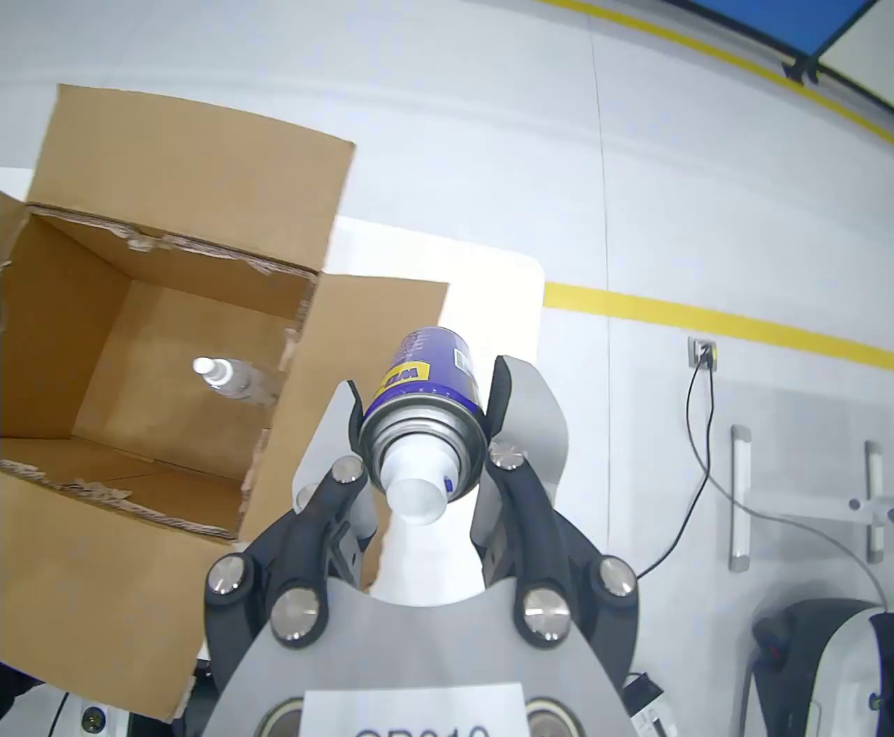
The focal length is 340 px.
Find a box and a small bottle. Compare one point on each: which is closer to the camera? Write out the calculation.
Box: at (169, 234), depth ≈ 30.3 cm
Small bottle: at (231, 377), depth ≈ 34.8 cm
Depths: 30.3 < 34.8
Closer: box
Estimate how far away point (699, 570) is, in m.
0.99
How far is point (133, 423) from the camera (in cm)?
41.3
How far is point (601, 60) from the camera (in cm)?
150.3
